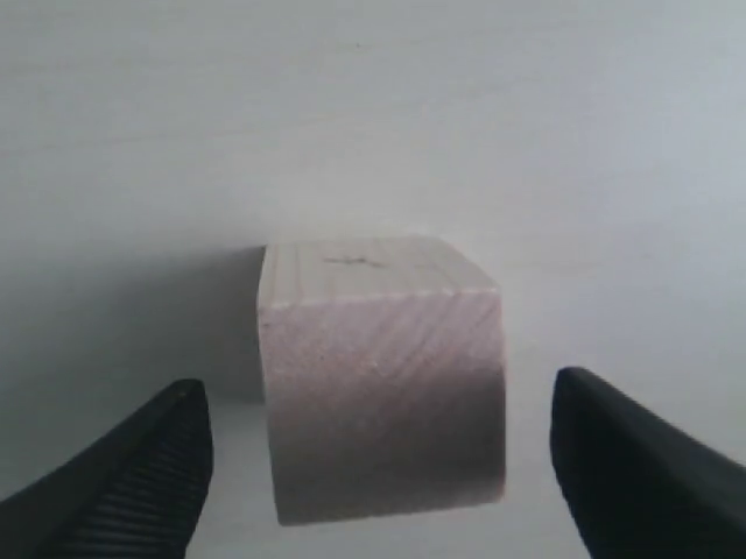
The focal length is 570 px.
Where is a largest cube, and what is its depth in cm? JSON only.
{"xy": [381, 332], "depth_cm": 11.0}
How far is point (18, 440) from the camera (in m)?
0.157
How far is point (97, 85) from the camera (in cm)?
14.3
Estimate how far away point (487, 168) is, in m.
0.163
